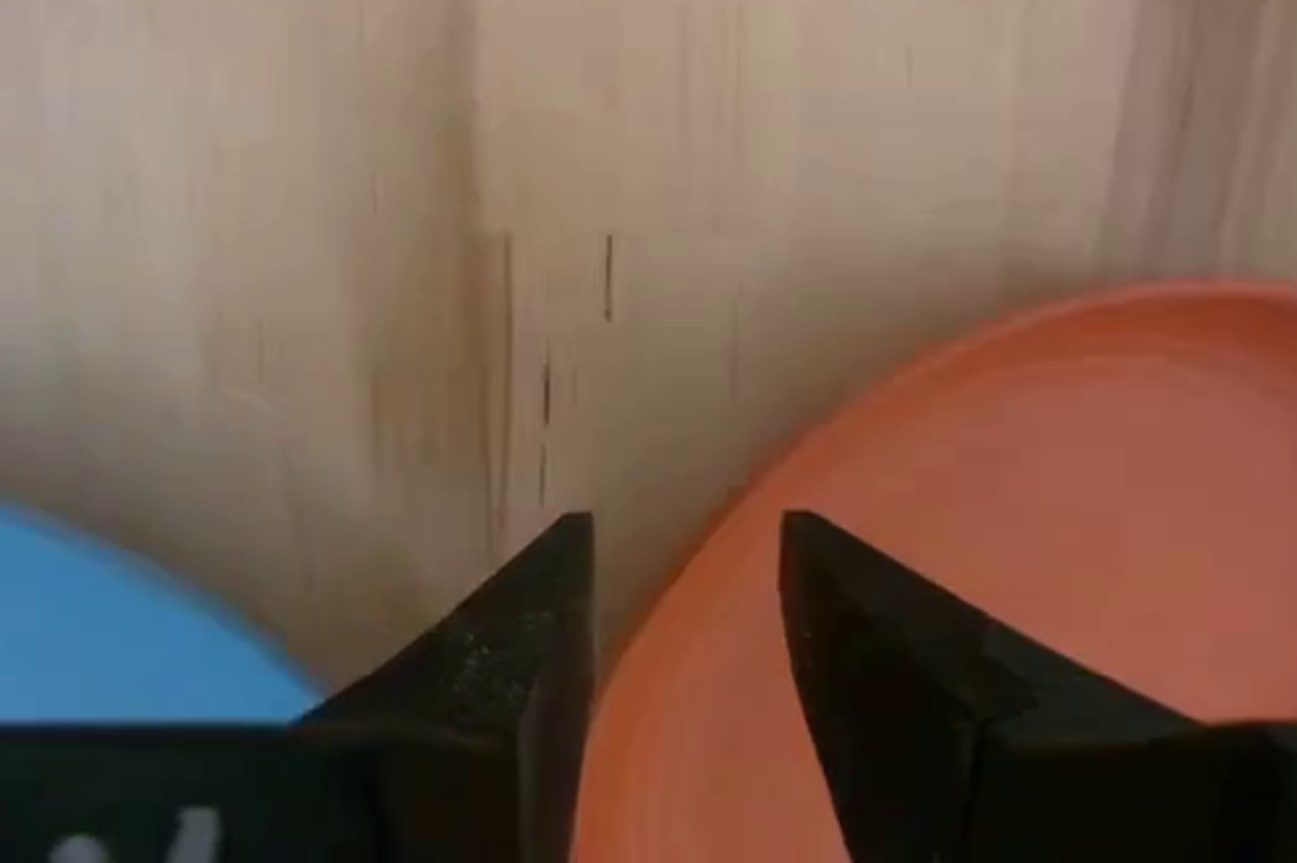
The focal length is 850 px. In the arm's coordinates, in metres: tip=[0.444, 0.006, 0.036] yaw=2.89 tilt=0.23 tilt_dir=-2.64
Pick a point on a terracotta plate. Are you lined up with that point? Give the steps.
Terracotta plate: at (1154, 466)
Spot straight below the gripper: (636, 454)
Error right in the image ≈ 0.104 m
Error up in the image ≈ -0.006 m
Image right, in the arm's axes = (cos(yaw), sin(yaw)) = (cos(2.89), sin(2.89)) = (-0.969, 0.249)
Image up, in the arm's axes = (-sin(yaw), cos(yaw)) = (-0.249, -0.969)
Move = error right × image right + error up × image up = 0.104 × (-0.969, 0.249) + (-0.006) × (-0.249, -0.969) = (-0.099, 0.032) m
Goal = tip + move = (0.444, 0.006) + (-0.099, 0.032) = (0.345, 0.038) m
Length of the move = √((-0.099)² + 0.032²) = 0.104 m
Lined up (within 0.02 m)? 0.104 ≥ 0.02, so no
